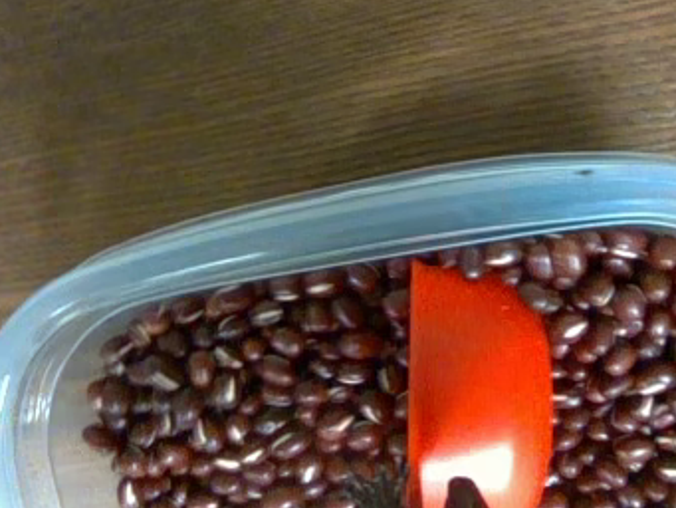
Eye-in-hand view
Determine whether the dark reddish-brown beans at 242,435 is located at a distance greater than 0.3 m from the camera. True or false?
false
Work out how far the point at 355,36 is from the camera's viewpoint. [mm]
Roughly 174 mm from the viewpoint.
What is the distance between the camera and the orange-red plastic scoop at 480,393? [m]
It's 0.112 m away.
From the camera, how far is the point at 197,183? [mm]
Close to 191 mm.
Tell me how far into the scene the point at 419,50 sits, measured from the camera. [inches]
The depth is 6.7 in.
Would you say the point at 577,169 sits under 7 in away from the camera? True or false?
true
